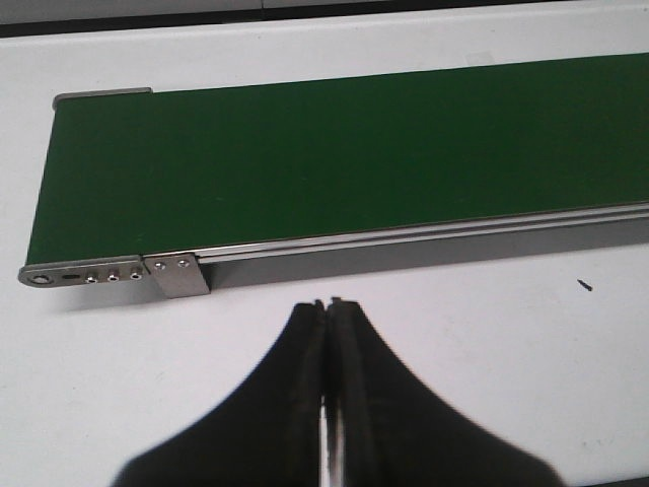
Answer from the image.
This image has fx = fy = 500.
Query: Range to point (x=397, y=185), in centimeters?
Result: I'd say 36.9 centimeters.
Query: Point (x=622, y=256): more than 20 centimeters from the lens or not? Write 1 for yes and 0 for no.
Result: 1
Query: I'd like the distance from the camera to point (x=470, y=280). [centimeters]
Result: Close to 40.8 centimeters.
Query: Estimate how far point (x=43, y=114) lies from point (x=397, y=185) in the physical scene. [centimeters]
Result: That's roughly 35.8 centimeters.
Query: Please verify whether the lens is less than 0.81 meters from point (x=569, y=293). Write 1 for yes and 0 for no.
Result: 1
